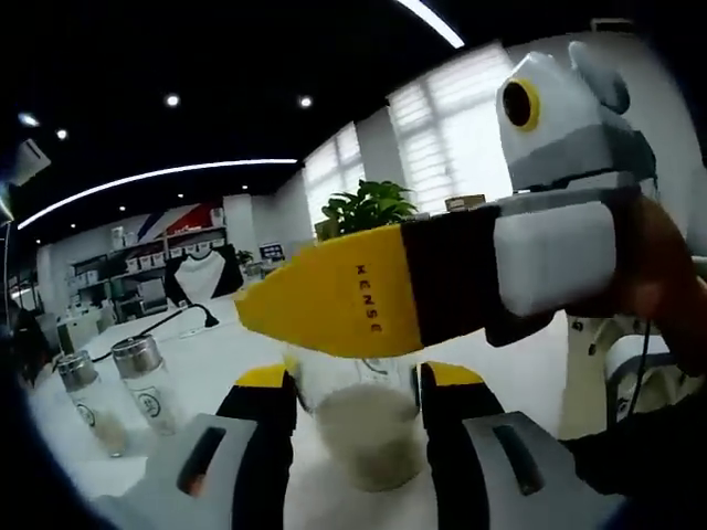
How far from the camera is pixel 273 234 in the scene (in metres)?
5.383

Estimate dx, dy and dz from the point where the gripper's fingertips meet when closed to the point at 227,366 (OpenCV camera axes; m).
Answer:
(-0.177, 0.088, 0.129)

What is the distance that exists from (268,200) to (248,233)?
42.91 inches

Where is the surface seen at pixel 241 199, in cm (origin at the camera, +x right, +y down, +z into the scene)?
(-283.6, -152.5, 485.5)

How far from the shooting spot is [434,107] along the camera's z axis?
2107 mm

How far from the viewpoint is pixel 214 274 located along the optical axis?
3.422 feet

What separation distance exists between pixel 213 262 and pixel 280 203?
4.749 meters

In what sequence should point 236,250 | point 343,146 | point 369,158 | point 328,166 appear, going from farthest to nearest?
point 236,250 → point 328,166 → point 343,146 → point 369,158

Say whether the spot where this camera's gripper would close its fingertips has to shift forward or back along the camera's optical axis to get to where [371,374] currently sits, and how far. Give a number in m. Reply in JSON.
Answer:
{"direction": "back", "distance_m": 0.050}

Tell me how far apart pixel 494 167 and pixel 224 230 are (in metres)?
5.113

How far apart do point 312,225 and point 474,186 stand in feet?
10.594

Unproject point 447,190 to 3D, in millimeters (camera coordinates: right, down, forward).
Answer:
(946, -791, 2307)

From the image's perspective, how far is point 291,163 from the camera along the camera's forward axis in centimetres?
449.4

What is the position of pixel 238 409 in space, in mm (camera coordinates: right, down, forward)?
(-45, 53, 64)

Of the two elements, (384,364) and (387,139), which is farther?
(387,139)

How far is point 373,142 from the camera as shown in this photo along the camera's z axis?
2864 mm

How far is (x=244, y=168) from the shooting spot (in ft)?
14.079

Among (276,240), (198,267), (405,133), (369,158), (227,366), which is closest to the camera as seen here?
(227,366)

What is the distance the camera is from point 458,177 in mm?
2174

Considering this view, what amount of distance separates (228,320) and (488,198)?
2329 millimetres

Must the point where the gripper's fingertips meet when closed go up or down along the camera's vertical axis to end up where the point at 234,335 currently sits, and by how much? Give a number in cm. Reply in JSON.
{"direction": "down", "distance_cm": 8.5}

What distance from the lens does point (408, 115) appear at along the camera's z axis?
2.385 metres

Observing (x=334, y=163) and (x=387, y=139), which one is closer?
(x=387, y=139)

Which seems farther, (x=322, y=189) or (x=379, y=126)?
(x=322, y=189)

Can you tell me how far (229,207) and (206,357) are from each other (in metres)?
5.383

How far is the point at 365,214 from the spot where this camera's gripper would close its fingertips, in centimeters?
79.3

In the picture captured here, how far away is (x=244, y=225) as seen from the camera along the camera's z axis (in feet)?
15.912
